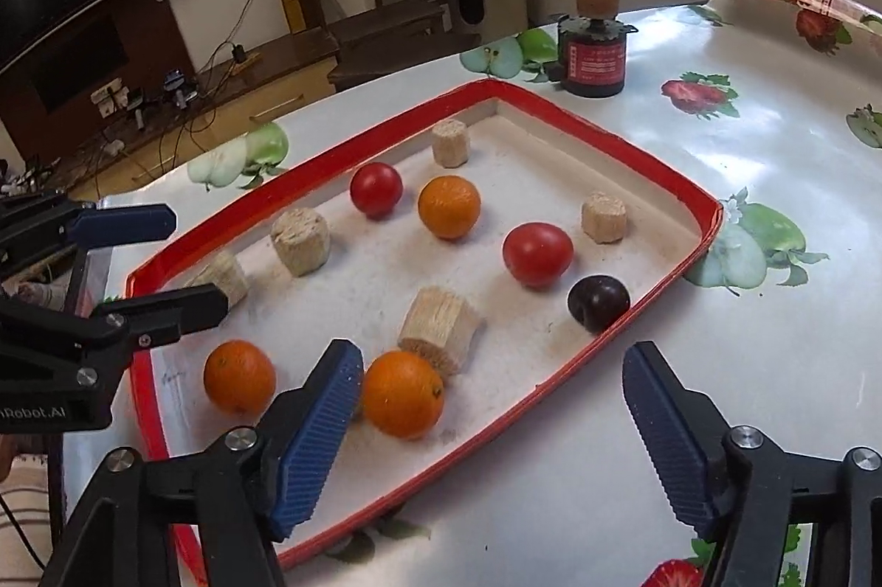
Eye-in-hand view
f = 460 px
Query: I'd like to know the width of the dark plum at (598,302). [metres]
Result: 0.027 meters
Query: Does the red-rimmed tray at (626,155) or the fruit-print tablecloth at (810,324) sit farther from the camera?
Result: The red-rimmed tray
